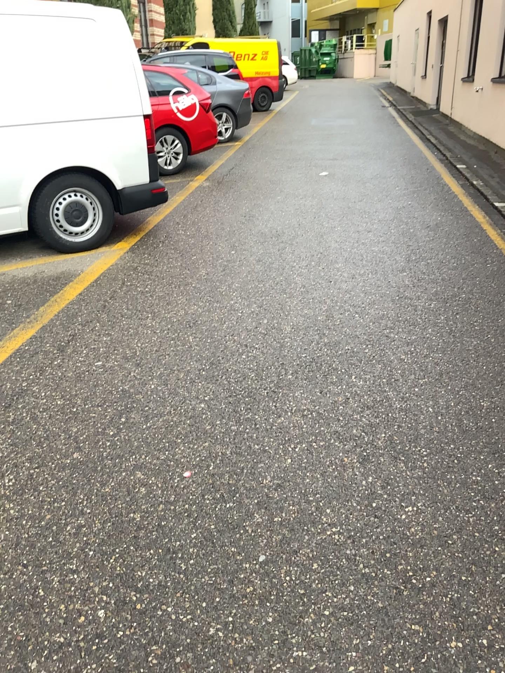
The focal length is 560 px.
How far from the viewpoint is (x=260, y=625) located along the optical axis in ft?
5.41

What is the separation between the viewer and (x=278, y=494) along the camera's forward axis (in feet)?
7.06

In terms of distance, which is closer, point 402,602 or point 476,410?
point 402,602

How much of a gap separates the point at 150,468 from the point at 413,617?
3.73ft

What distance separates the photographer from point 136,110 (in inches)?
186

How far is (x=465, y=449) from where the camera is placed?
239 cm

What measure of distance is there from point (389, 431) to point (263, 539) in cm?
86

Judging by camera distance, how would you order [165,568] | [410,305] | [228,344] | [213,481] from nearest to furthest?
[165,568], [213,481], [228,344], [410,305]

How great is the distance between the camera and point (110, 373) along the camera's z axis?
118 inches

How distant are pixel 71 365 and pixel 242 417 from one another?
1.06 metres

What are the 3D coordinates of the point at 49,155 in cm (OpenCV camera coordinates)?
(-157, -136, 436)

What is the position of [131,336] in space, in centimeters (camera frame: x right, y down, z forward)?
(-73, 4, 339)

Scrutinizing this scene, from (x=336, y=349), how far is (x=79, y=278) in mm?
2159

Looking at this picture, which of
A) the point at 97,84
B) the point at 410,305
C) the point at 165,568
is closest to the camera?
the point at 165,568

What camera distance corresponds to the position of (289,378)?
9.64 feet

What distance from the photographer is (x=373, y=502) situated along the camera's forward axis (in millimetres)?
2105

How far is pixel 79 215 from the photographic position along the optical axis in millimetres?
4668

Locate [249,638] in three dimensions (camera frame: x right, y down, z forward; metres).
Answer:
(0.00, 0.90, 1.62)

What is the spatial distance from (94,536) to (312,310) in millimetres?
2196

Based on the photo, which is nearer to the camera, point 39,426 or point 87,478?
point 87,478

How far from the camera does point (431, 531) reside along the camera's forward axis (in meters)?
1.97

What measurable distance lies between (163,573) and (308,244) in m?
3.51

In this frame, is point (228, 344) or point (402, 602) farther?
point (228, 344)
